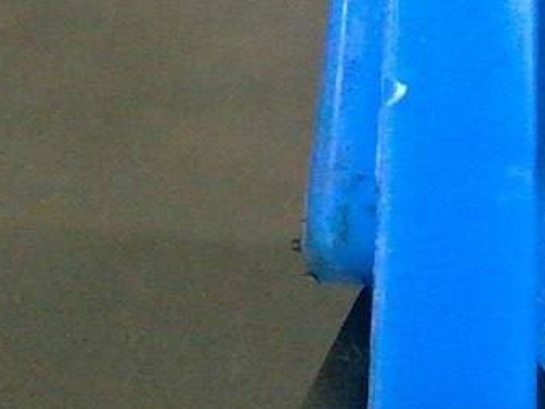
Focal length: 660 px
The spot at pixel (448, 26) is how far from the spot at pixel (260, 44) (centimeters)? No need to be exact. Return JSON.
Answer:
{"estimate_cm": 53}
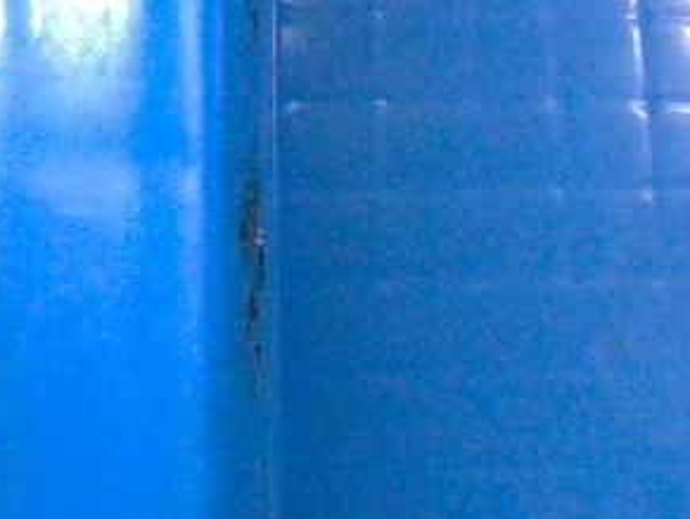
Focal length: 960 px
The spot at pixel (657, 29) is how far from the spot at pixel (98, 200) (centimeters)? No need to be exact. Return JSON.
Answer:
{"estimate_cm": 19}
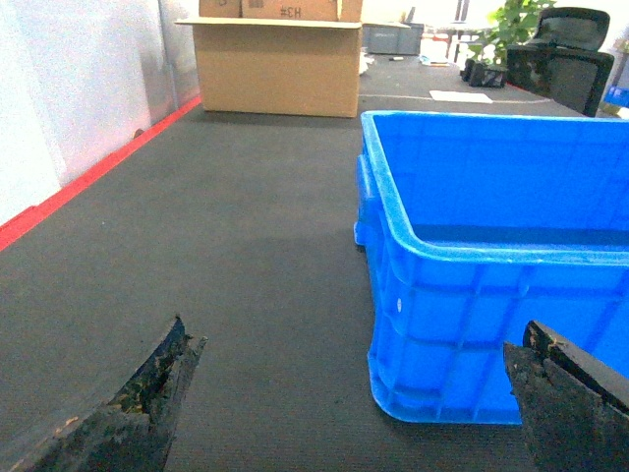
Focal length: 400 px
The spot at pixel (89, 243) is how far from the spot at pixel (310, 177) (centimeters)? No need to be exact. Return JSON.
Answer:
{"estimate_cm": 41}
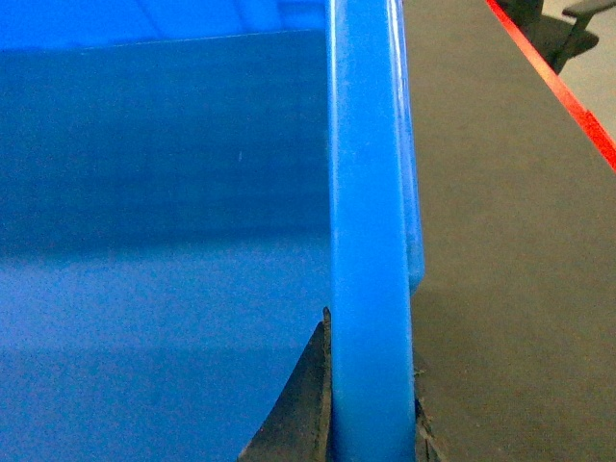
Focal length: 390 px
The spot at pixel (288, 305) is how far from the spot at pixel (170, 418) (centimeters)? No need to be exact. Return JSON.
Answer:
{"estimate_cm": 9}
